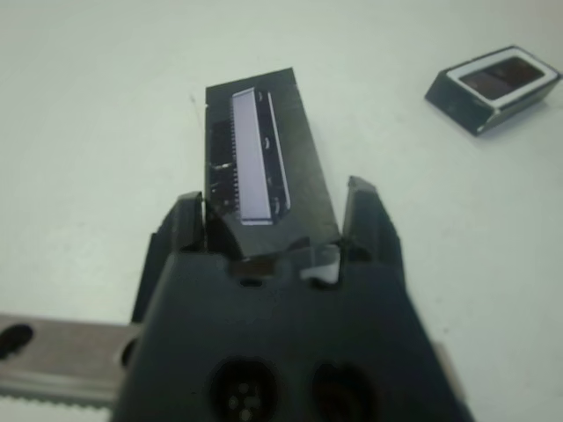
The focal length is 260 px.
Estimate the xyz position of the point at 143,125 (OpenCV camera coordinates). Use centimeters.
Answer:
(-8.1, -5.8, 17.2)

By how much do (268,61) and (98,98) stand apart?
13.3 cm

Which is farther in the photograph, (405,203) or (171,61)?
(171,61)

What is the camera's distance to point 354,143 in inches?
6.75

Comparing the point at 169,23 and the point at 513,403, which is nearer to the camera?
the point at 513,403

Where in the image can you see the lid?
(257, 162)

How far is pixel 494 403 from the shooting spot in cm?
9.8

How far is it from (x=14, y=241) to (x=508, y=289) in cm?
24.7

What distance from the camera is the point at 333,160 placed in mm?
163

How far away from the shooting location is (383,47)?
0.23 meters

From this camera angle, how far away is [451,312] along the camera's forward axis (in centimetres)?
11.8

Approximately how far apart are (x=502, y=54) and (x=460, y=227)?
0.17 metres

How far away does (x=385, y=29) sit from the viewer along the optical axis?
0.25 m

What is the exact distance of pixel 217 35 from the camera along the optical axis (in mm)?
231

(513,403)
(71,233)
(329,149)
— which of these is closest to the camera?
(513,403)

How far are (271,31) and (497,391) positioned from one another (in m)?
0.29

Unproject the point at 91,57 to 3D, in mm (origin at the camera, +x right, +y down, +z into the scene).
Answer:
(-142, -125, 208)

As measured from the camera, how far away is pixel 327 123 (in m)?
0.18
